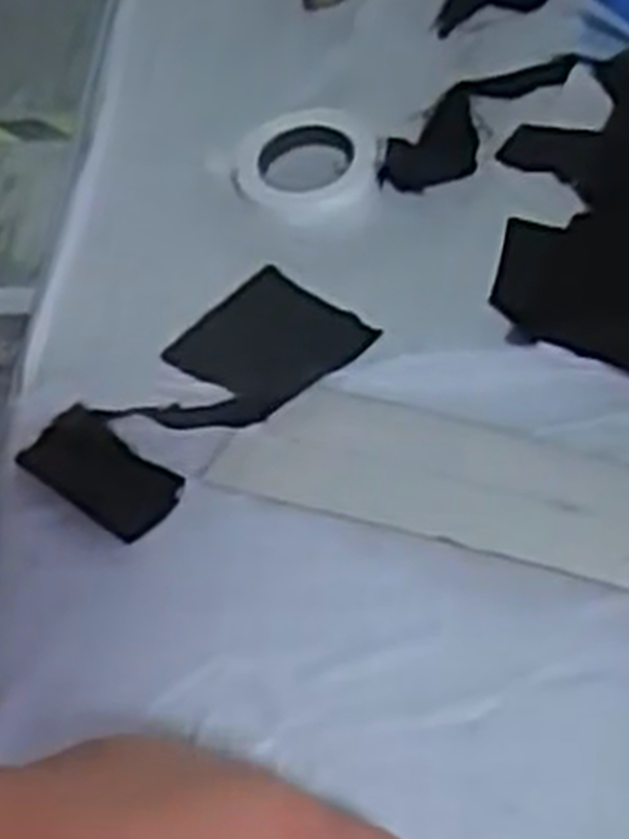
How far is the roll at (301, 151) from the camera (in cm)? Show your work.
Edges: (233, 165), (378, 165)
Physical span ≈ 6.0 cm
Span in the image = 378 − 233 = 145 px
Focal length ≈ 1390 px
Distance = focal length × physical span / span in the image = 1390 × 6.0 / 145 = 57.5 cm
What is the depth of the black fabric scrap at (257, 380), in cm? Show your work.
Edges: (67, 503), (318, 296)
Physical span ≈ 11.8 cm
Span in the image = √((318 − 67)² + (503 − 296)²) = 325 px
Distance = focal length × physical span / span in the image = 1390 × 11.8 / 325 = 50.5 cm
